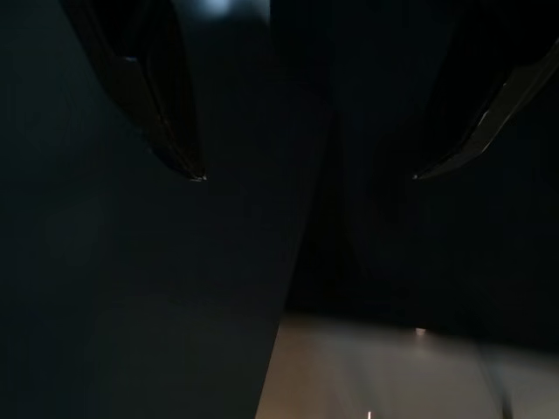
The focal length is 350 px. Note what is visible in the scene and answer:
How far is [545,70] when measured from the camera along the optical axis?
66 millimetres

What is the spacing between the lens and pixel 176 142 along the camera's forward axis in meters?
0.090

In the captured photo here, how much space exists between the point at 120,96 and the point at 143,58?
0.010 metres

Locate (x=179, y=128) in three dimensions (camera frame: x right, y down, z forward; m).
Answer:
(-0.026, -0.023, 0.089)

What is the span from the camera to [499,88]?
7.0 centimetres

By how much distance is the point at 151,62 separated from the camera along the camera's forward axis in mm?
70

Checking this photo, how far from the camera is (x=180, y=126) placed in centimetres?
8.9

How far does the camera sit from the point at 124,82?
0.070 meters

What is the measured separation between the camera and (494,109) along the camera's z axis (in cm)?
7.4

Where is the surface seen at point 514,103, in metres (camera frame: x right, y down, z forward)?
(0.050, -0.024, 0.073)

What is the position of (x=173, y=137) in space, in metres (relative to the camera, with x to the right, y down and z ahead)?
(-0.027, -0.020, 0.087)

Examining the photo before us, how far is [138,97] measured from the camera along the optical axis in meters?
0.074

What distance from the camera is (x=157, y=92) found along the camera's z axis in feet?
0.243
